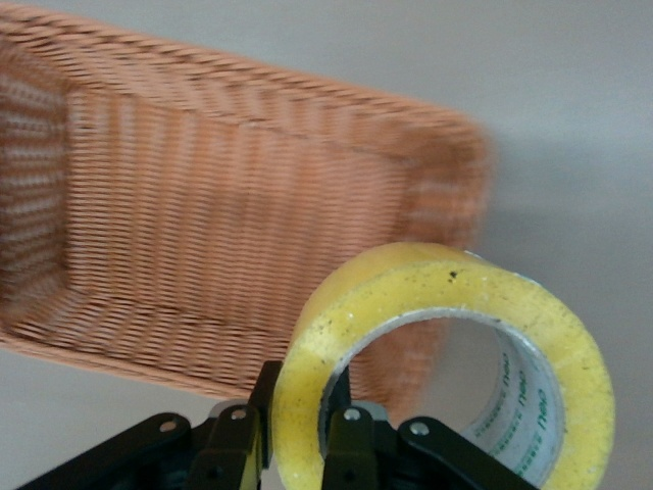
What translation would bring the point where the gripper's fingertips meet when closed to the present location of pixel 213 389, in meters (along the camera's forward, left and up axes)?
(0.150, 0.082, -0.049)

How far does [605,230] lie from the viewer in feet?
1.079

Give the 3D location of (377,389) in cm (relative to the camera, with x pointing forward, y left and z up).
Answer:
(32.2, -3.8, -11.4)

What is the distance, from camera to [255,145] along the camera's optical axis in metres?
0.315

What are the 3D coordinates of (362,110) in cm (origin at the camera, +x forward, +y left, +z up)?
(25.2, -2.1, 8.9)

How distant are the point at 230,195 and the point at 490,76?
0.737 feet

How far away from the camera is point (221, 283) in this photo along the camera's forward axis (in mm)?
351

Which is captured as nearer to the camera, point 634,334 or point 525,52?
point 525,52

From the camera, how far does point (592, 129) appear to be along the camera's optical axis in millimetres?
307

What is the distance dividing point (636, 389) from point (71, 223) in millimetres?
535

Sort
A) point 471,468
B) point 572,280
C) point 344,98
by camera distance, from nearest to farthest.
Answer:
point 471,468, point 344,98, point 572,280

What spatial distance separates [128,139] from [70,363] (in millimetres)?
184

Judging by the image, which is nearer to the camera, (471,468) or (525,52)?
(471,468)

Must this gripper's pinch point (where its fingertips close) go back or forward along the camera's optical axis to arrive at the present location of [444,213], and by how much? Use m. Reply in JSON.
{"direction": "forward", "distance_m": 0.105}

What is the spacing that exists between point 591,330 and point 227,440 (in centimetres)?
36.5

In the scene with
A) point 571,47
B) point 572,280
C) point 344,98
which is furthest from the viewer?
point 572,280

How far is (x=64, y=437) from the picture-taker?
40.8 centimetres

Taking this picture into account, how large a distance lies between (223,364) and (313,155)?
18.8 centimetres

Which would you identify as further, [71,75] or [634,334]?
[634,334]

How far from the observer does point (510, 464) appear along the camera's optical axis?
0.485 feet

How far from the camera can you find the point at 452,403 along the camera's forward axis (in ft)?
1.249

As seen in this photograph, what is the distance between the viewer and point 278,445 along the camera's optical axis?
0.130 meters

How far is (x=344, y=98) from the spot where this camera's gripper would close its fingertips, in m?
0.181

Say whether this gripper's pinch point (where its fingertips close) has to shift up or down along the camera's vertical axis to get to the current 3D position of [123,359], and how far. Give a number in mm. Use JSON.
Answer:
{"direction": "down", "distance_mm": 27}

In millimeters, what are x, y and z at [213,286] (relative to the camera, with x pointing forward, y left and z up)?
(352, 103, -33)

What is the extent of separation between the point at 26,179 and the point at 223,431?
0.301 meters

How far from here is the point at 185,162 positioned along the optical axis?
0.321 metres
